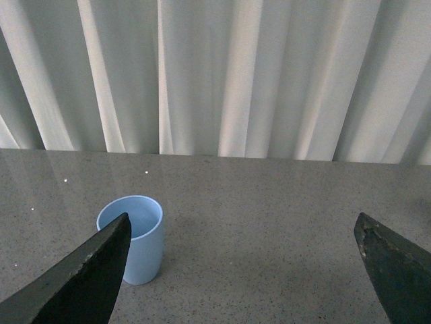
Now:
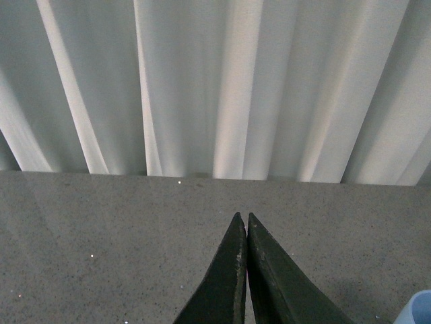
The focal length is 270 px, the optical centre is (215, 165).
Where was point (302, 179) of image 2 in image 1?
[297, 157]
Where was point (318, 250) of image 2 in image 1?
[313, 209]
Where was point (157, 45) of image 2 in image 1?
[175, 33]
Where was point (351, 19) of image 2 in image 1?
[336, 13]
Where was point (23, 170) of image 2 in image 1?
[47, 149]
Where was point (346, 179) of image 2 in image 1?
[337, 157]
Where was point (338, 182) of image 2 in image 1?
[330, 160]
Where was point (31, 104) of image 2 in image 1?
[61, 87]
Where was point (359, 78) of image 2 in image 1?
[344, 63]
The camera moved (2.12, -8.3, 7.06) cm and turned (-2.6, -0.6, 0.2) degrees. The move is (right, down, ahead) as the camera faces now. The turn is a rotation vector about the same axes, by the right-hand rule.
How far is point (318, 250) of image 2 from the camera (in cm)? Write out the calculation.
Same point in image 1: (313, 209)
Lens distortion: small
With the camera's turn undone = (313, 209) rotated by (2.6, 0.6, -0.2) degrees = (316, 196)
Shift in y = 196 - 250 = -54 px
Pixels from centre = 196 - 165 = 31 px
Depth = (focal length * move down - pixels from centre * move ahead) / shift = (270 * (-8.3) - 31 * 7.06) / (-54) = (-2241 - 218.86) / (-54) = -2459.86 / (-54) = 45.6 cm
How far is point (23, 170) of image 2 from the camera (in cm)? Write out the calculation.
Same point in image 1: (47, 149)
Lens distortion: small
With the camera's turn undone = (47, 149) rotated by (2.6, 0.6, -0.2) degrees = (50, 137)
Shift in y = 137 - 170 = -33 px
Pixels from centre = 137 - 165 = -28 px
Depth = (focal length * move down - pixels from centre * move ahead) / shift = (270 * (-8.3) - (-28) * 7.06) / (-33) = (-2241 - (-197.68)) / (-33) = -2043.32 / (-33) = 61.9 cm
